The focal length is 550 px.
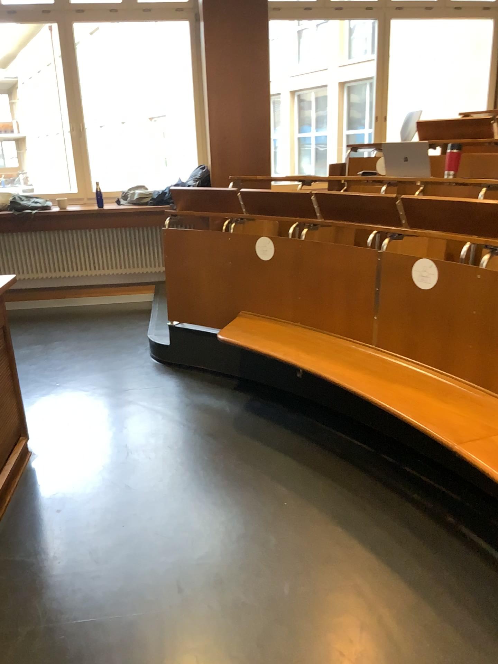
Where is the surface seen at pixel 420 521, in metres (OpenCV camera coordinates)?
(0.71, 0.81, 2.29)

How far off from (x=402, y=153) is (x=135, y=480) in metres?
2.52

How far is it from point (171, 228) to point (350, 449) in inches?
75.3

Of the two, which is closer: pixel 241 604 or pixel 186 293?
pixel 241 604

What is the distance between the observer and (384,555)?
2.11 m

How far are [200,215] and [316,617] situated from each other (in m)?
2.55

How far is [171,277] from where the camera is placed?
385cm

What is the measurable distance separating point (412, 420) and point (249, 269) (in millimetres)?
1606

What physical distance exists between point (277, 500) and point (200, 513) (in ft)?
1.14

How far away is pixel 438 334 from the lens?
2498mm

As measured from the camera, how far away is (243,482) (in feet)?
8.51

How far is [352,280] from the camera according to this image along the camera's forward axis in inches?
114

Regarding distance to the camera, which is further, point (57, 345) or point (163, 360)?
point (57, 345)

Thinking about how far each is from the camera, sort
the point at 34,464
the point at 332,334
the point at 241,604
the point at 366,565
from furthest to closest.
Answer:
the point at 332,334, the point at 34,464, the point at 366,565, the point at 241,604

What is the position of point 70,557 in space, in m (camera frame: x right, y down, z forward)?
(-0.69, 0.90, 2.14)

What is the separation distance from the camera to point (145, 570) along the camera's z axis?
6.79 feet

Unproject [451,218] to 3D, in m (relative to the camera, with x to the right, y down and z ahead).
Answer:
(0.92, -0.48, 2.50)

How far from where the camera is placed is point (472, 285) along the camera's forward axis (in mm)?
2291

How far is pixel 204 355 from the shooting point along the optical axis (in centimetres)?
388

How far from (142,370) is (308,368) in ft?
5.28

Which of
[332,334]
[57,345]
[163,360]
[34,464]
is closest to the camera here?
[34,464]

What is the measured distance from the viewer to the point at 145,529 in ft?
7.53

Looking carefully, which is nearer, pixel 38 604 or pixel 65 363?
pixel 38 604
